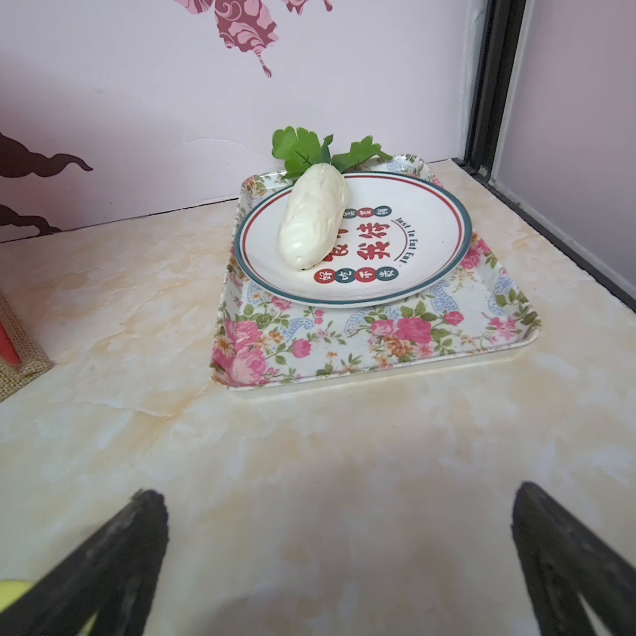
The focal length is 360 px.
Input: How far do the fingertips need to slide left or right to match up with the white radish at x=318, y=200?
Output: left by 0.020 m
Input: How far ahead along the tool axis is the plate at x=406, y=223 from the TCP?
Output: around 0.284 m
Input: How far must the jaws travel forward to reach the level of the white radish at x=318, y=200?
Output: around 0.241 m
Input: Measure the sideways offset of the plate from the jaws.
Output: right by 0.063 m
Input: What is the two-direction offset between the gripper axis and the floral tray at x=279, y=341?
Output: left by 0.046 m, down by 0.051 m
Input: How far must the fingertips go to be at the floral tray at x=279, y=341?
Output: around 0.176 m
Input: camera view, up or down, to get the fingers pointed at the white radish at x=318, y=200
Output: up
